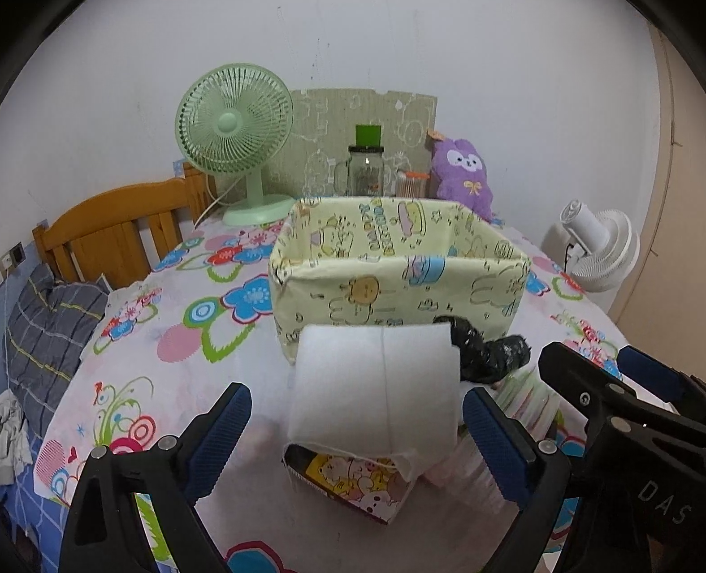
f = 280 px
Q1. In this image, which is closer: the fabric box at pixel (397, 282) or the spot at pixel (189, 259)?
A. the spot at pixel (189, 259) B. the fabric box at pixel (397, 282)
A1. B

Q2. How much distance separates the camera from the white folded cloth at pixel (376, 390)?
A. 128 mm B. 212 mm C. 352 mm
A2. A

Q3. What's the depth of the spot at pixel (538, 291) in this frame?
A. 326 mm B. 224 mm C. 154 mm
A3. A

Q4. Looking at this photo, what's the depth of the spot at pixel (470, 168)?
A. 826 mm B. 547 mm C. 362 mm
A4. B

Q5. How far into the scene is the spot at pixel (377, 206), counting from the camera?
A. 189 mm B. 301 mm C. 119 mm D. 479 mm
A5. B

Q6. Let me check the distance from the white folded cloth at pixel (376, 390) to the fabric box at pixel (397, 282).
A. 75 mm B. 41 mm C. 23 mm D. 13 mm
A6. A

